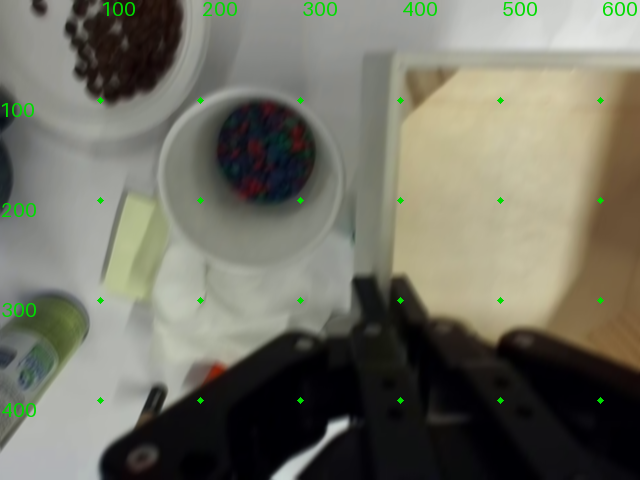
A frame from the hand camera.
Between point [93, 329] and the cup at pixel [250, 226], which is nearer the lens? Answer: The cup at pixel [250, 226].
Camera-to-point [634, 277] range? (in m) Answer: 0.239 metres.
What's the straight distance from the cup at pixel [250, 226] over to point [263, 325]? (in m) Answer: 0.116 metres.
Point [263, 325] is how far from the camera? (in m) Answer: 0.371 metres.
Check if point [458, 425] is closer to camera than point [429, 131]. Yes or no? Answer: Yes.
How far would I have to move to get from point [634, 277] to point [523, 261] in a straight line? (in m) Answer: 0.055 metres.
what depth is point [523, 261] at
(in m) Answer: 0.232 metres.
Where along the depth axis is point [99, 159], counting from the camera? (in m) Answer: 0.325 metres.
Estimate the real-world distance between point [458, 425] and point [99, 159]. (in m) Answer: 0.303 metres.
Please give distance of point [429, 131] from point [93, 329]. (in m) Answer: 0.297 metres.
